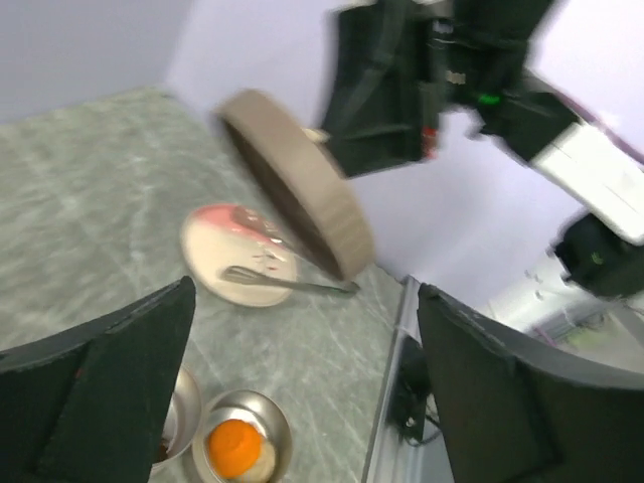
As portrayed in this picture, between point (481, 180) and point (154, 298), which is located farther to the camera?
point (481, 180)

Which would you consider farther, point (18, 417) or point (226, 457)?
point (226, 457)

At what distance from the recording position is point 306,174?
162 mm

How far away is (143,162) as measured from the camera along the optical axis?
67.1 centimetres

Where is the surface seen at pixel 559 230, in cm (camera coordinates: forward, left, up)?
(77.8, -47.7, 2.6)

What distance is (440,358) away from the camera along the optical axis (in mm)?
120

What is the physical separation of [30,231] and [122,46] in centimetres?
38.2

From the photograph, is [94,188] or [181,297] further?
[94,188]

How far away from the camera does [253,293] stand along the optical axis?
0.618m

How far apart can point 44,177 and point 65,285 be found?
17.9 centimetres

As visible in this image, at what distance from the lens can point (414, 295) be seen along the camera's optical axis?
0.893 meters

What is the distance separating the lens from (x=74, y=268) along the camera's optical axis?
19.24 inches

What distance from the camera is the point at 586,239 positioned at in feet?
1.513

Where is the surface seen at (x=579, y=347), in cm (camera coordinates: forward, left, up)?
(90.5, -60.0, -24.1)

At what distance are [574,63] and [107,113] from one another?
2.643ft

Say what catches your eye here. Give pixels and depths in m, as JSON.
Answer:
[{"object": "orange chunk", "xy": [233, 448], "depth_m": 0.414}]

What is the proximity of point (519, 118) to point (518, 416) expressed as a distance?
1.001ft

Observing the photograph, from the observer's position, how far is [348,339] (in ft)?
2.253
